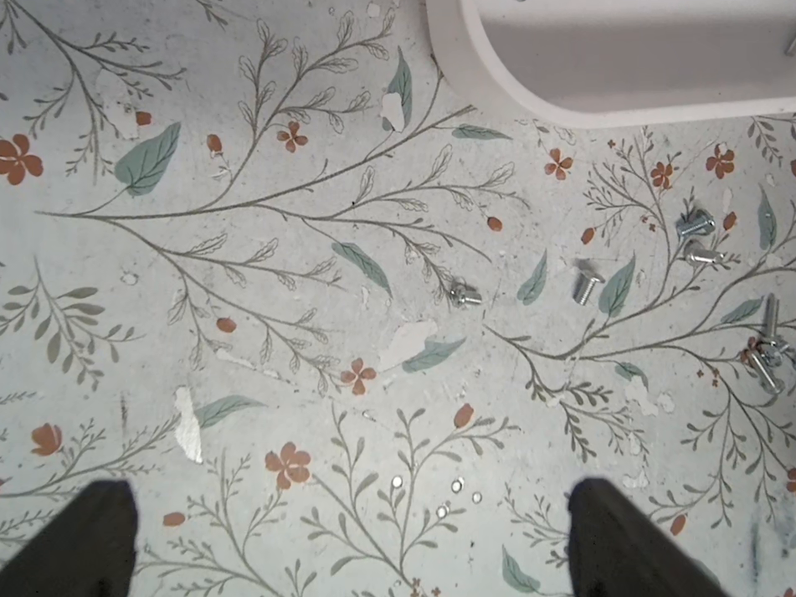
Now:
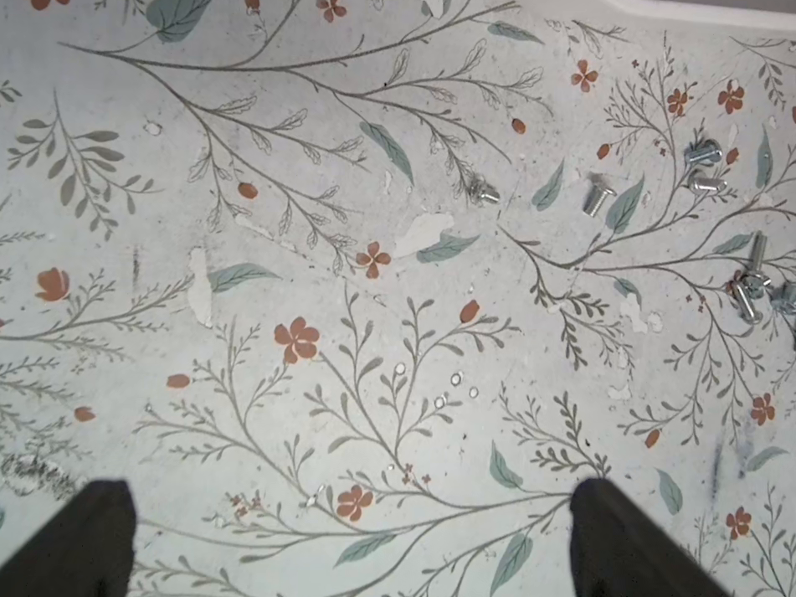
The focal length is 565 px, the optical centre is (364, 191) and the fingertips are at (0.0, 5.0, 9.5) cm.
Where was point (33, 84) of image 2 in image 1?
[15, 253]
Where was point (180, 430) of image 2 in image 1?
[180, 568]
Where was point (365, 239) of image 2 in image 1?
[348, 356]
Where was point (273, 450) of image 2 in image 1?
[274, 578]
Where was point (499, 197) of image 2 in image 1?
[481, 298]
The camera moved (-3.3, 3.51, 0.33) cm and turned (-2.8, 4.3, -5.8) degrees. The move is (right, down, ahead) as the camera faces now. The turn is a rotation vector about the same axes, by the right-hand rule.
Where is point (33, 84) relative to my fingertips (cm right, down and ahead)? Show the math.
In image 1: (15, 253)
Lens distortion: small, but non-square pixels can throw off triangulation
Depth ≈ 20.9 cm
Right of the camera ≈ -12.2 cm
Down from the camera ≈ -3.7 cm
Offset = (right, down, depth) − fingertips = (-12.2, -3.7, 20.9) − (0.0, 5.0, 9.5) = (-12.2, -8.7, 11.4) cm
Between the fingers? no
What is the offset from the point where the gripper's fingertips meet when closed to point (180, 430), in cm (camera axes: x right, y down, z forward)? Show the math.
In image 1: (180, 568)
Lens distortion: small, but non-square pixels can throw off triangulation
Depth ≈ 23.4 cm
Right of the camera ≈ -7.6 cm
Down from the camera ≈ 9.3 cm
Offset = (right, down, depth) − fingertips = (-7.6, 9.3, 23.4) − (0.0, 5.0, 9.5) = (-7.6, 4.3, 13.9) cm
Between the fingers? no
